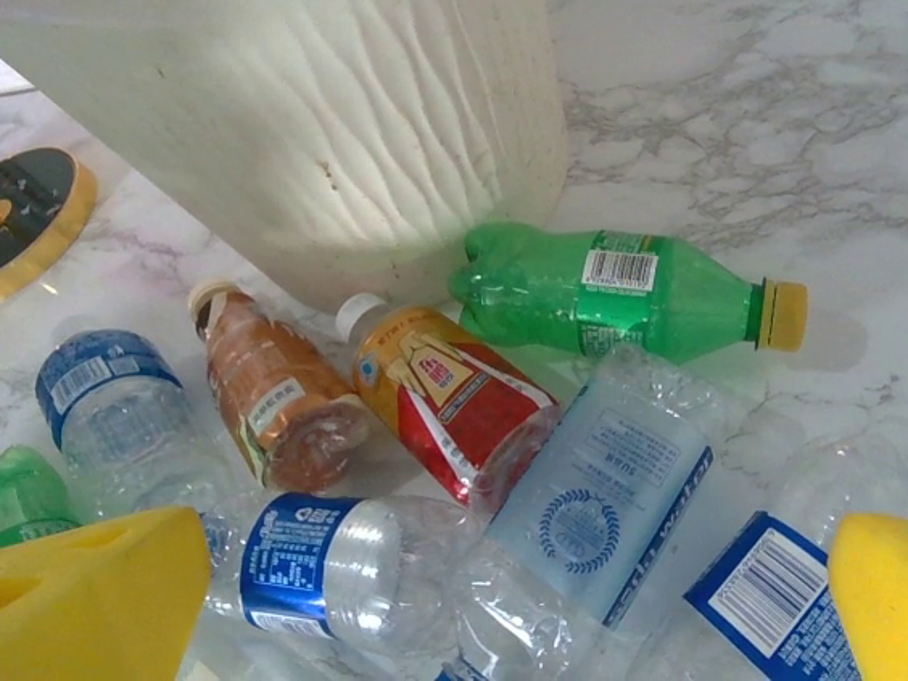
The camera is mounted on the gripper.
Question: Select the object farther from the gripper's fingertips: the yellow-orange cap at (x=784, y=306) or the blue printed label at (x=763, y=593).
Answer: the yellow-orange cap

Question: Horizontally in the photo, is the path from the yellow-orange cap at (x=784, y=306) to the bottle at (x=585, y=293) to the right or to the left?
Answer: left

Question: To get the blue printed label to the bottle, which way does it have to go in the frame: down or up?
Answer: up

